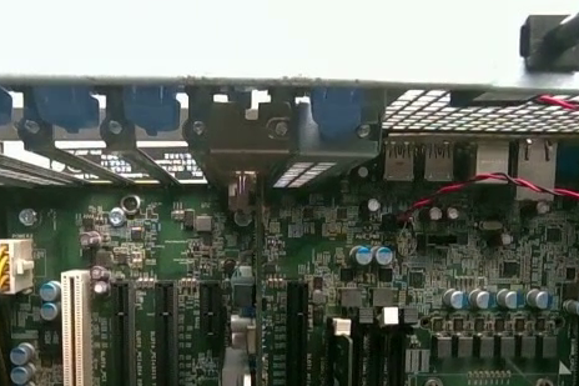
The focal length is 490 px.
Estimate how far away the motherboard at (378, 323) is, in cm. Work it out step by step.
Physical size ≈ 27.3 cm
Edges: (12, 309), (577, 331)
Size in the image = sqrt((577 - 12)^2 + (331 - 309)^2) = 565 px
Depth = focal length * physical size / size in the image = 490 * 27.3 / 565 = 23.7 cm
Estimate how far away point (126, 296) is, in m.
0.23
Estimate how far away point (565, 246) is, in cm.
23.6
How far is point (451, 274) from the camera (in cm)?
23.5
